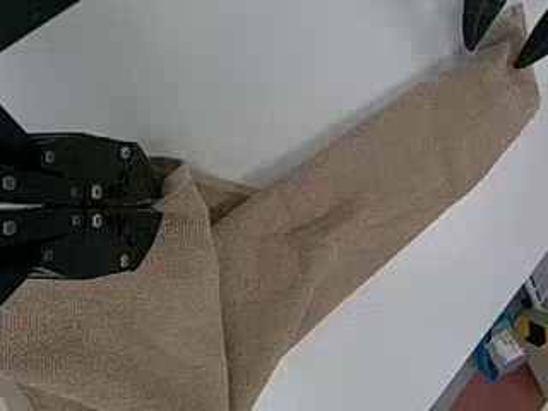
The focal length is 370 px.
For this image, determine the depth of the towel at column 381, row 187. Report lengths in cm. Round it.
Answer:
~38 centimetres
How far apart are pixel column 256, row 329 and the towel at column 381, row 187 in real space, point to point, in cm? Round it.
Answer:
~19 centimetres
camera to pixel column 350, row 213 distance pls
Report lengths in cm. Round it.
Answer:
~37 centimetres
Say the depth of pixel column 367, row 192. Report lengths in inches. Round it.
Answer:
~15 inches
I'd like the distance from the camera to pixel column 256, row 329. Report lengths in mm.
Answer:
~335 millimetres
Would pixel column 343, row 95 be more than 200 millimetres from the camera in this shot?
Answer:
Yep
